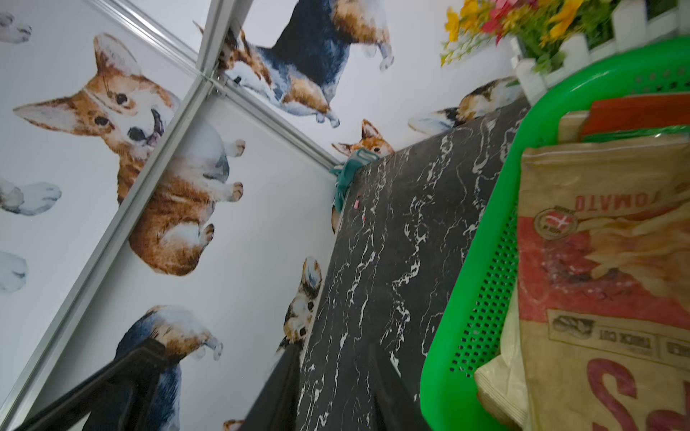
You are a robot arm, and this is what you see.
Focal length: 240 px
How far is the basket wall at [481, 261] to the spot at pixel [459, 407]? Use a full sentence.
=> The actual distance between the basket wall at [481, 261] and the spot at pixel [459, 407] is close to 13.6 cm.
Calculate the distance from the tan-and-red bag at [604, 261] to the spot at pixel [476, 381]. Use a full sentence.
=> Taking depth into account, the tan-and-red bag at [604, 261] and the spot at pixel [476, 381] are 14.9 cm apart.
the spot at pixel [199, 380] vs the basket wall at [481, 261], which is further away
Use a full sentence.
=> Of the spot at pixel [199, 380] and the basket wall at [481, 261], the more distant from the viewpoint is the spot at pixel [199, 380].
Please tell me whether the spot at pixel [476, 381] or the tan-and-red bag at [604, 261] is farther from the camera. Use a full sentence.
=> Comparing the tan-and-red bag at [604, 261] and the spot at pixel [476, 381], the more distant object is the spot at pixel [476, 381].
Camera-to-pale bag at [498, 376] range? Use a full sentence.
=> The distance between the lens and the pale bag at [498, 376] is 22.8 cm.
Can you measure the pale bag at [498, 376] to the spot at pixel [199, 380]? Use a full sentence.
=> The real-world distance between the pale bag at [498, 376] and the spot at pixel [199, 380] is approximately 51.9 cm.
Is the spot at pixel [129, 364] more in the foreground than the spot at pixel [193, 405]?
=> yes
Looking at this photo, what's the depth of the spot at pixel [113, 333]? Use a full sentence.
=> The spot at pixel [113, 333] sits 41.0 cm from the camera.
